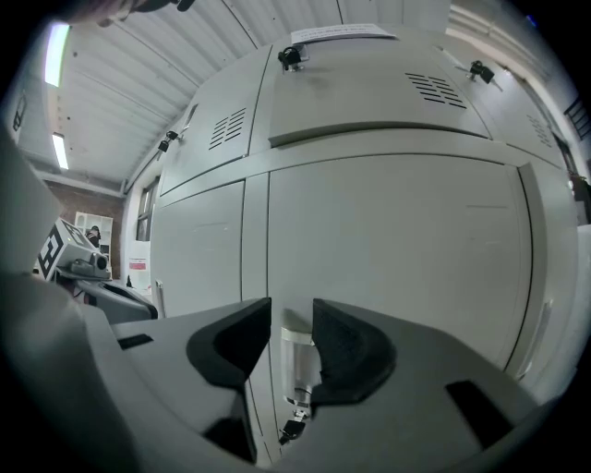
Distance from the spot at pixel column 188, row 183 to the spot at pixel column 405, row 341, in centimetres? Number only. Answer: 29.5
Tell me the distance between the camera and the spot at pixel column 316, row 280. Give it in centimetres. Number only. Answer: 10.7
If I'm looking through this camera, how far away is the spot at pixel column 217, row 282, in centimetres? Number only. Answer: 14.5
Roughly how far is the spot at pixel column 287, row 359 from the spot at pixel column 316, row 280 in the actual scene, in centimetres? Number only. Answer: 8.8
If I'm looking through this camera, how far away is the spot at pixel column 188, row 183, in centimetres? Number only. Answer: 19.0
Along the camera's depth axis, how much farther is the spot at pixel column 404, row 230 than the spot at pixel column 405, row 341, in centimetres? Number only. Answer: 4.8
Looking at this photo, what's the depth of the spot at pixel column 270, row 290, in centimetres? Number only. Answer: 12.1
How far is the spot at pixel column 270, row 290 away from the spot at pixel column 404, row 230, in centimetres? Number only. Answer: 12.1
